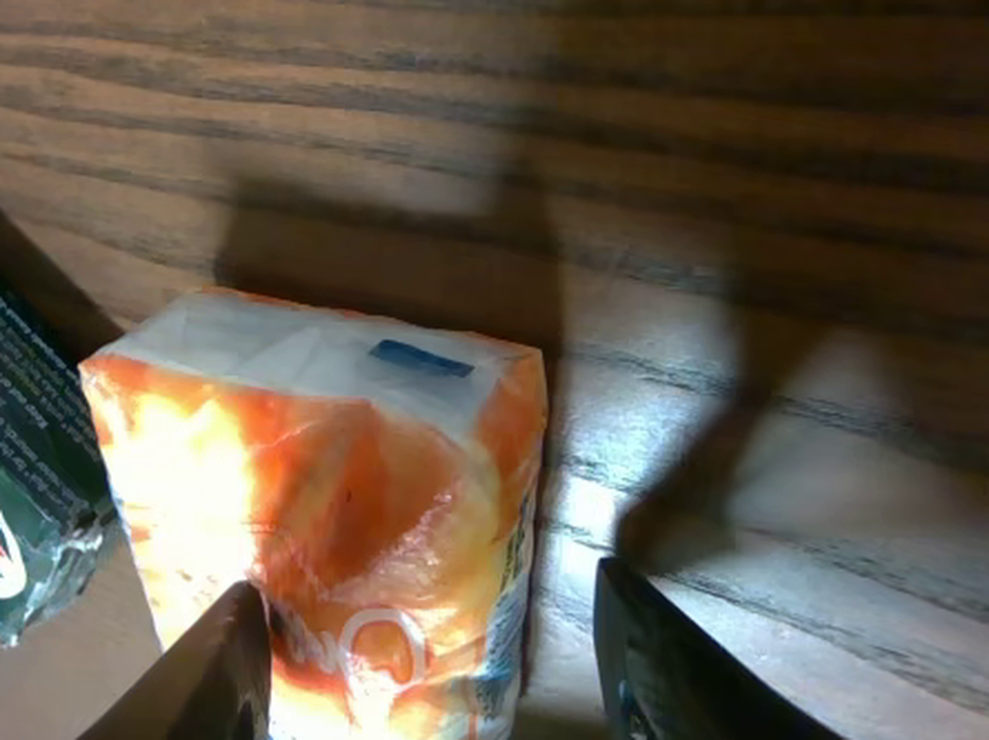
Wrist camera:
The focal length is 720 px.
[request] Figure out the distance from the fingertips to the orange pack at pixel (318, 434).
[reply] 35 mm.
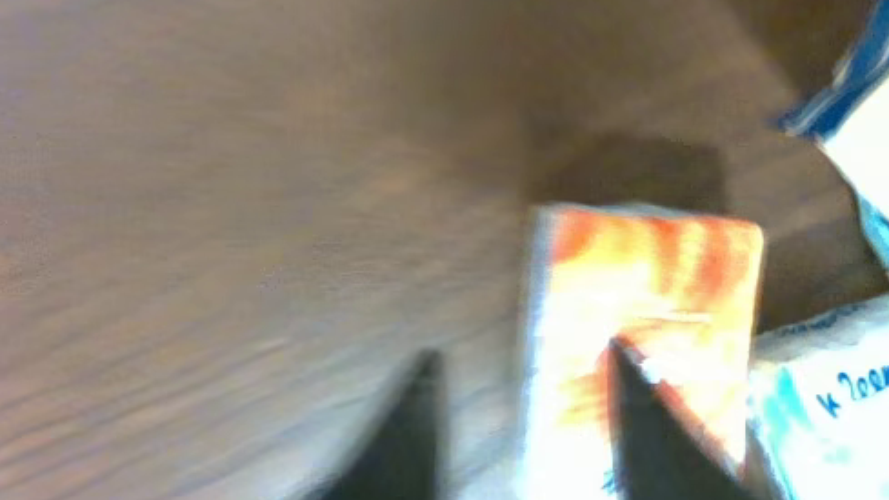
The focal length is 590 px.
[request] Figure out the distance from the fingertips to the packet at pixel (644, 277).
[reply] 58 mm.
